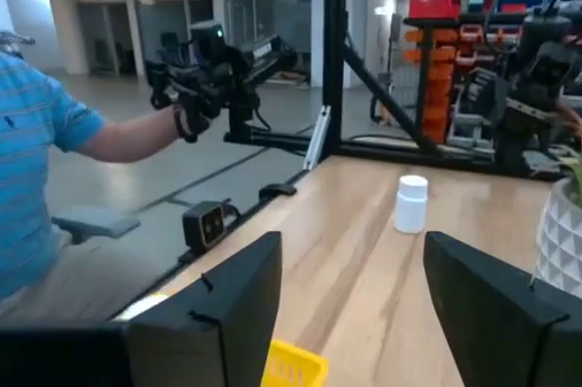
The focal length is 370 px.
### Which vertical line of a 3x3 composition grid lies closer to the white cap at pixel (412, 184): left or right?
right

### If the arm reached for the image centre instead of the white cap at pixel (412, 184), which way would it be off from the white cap at pixel (412, 184), right or left?
left

